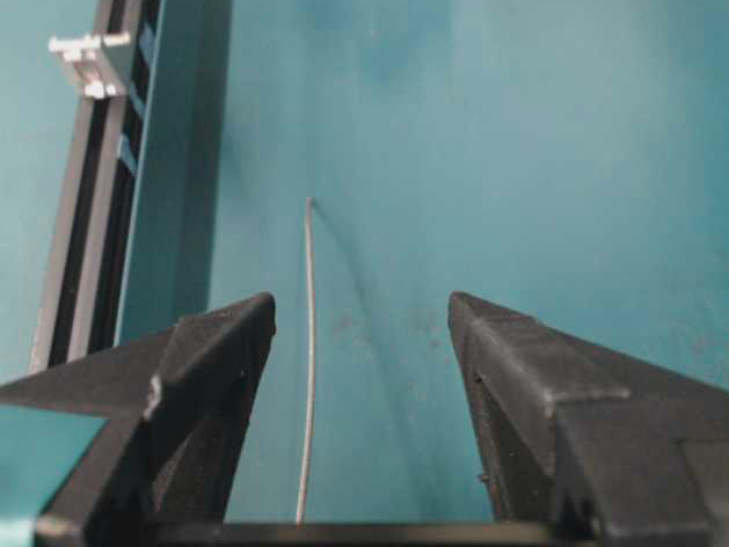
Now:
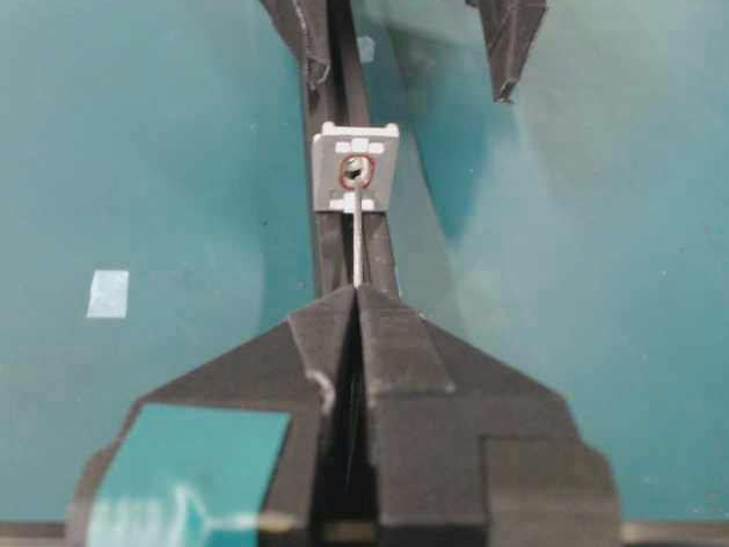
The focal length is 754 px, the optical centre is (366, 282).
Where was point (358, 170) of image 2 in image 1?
[88, 68]
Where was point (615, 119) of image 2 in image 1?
out of view
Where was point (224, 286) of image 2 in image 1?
[56, 145]
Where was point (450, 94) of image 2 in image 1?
out of view
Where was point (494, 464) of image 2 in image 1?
on the gripper
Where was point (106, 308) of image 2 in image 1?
out of view
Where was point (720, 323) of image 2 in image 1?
[424, 162]
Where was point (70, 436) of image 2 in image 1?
out of view
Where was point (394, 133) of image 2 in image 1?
[97, 43]
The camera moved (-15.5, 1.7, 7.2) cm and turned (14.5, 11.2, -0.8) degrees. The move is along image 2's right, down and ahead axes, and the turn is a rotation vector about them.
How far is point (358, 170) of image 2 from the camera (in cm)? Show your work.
Match in image 1: (88, 68)
Lens distortion: small
With the camera's turn undone = (88, 68) rotated by (-14.5, -11.2, 0.8) degrees = (-77, 249)
Shift in x = -77 − 358 = -435 px
Pixels from centre = -77 − 366 = -443 px
Depth = (focal length × move right − pixels from centre × move ahead) ÷ shift = (754 × (-15.5) − (-443) × 7.2) ÷ (-435) = (-11687 − (-3189.6)) ÷ (-435) = -8497.4 ÷ (-435) = 19.5 cm
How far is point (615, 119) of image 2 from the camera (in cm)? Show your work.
Match in image 1: out of view, so can't triangulate
Depth by eye ≈ 31.7 cm
